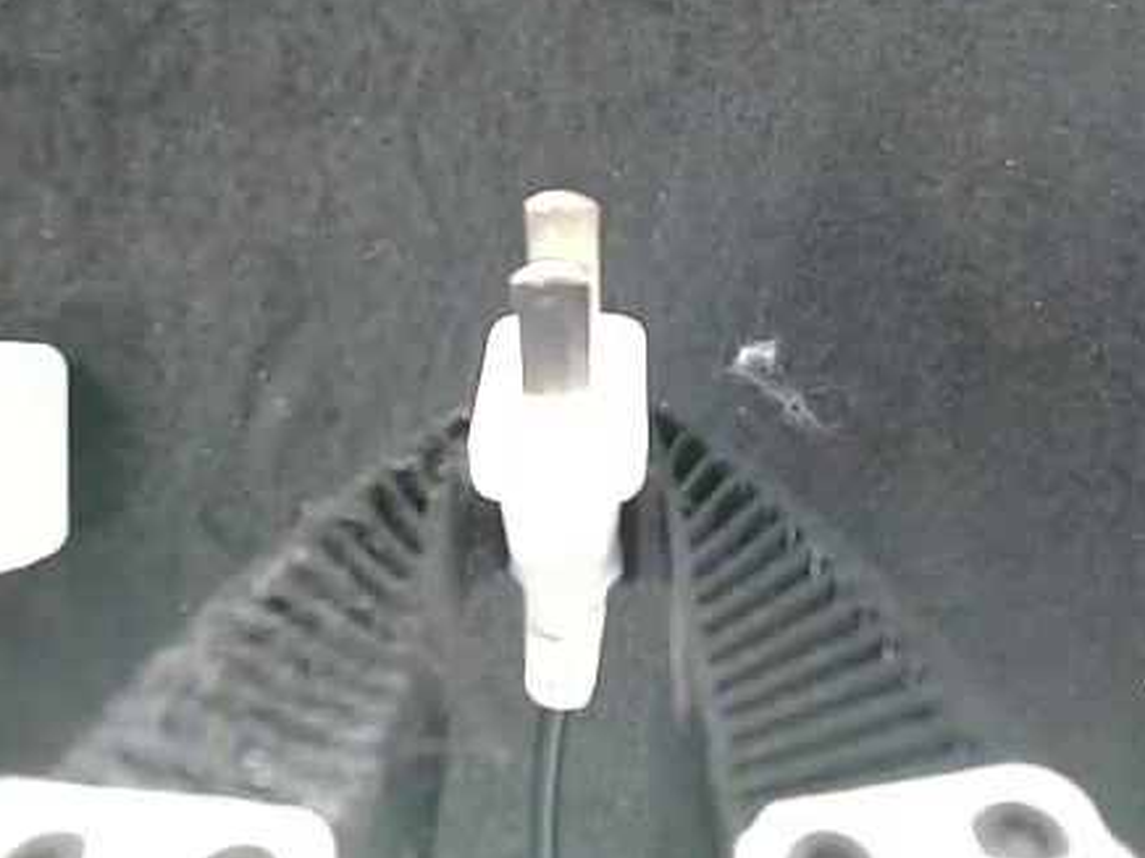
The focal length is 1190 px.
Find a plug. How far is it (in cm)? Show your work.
Position in the image: (558, 439)
Edge pixels: (472, 434), (645, 466)
Size in pixels = sqrt((645 - 472)^2 + (466 - 434)^2) = 176 px
Actual size: about 1.7 cm
Distance from the camera = focal length * actual size / size in pixels = 1190 * 1.7 / 176 = 11.5 cm
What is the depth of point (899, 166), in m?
0.176
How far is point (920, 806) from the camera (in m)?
0.078
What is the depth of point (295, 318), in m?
0.172
